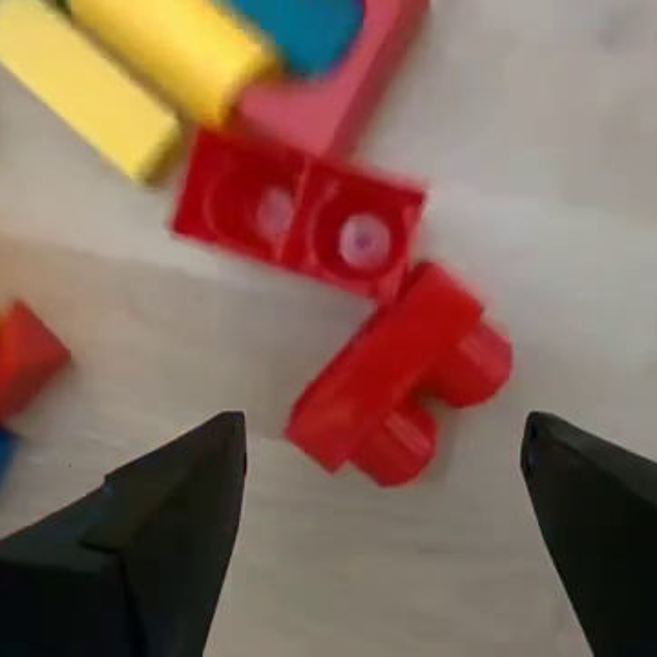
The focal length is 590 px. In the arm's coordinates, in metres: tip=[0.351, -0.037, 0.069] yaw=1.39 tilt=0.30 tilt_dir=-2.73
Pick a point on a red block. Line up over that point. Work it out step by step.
Red block: pixel (426, 349)
Going straight down, the gripper lands at: (408, 374)
Offset right in the picture ≈ 0.005 m
Offset up in the picture ≈ 0.007 m
Picture right, in the arm's axes = (cos(yaw), sin(yaw)) = (cos(1.39), sin(1.39)) = (0.180, 0.984)
Picture up, in the arm's axes = (-sin(yaw), cos(yaw)) = (-0.984, 0.180)
Move = offset right × picture right + offset up × picture up = 0.005 × (0.180, 0.984) + 0.007 × (-0.984, 0.180) = (-0.006, 0.006) m
New position = tip + move = (0.351, -0.037) + (-0.006, 0.006) = (0.345, -0.031) m
Length of the move = √((-0.006)² + 0.006²) = 0.008 m
Lined up already (within 0.02 m)? 0.008 < 0.02, so yes
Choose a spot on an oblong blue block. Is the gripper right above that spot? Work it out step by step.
Oblong blue block: pixel (311, 28)
Going straight down, the gripper lands at: (408, 374)
Offset right in the picture ≈ -0.030 m
Offset up in the picture ≈ 0.097 m
Picture right, in the arm's axes = (cos(yaw), sin(yaw)) = (cos(1.39), sin(1.39)) = (0.180, 0.984)
Picture up, in the arm's axes = (-sin(yaw), cos(yaw)) = (-0.984, 0.180)
Move = offset right × picture right + offset up × picture up = -0.030 × (0.180, 0.984) + 0.097 × (-0.984, 0.180) = (-0.101, -0.012) m
New position = tip + move = (0.351, -0.037) + (-0.101, -0.012) = (0.250, -0.049) m
Length of the move = √((-0.101)² + (-0.012)²) = 0.102 m
Lined up (within 0.02 m)? 0.102 ≥ 0.02, so no
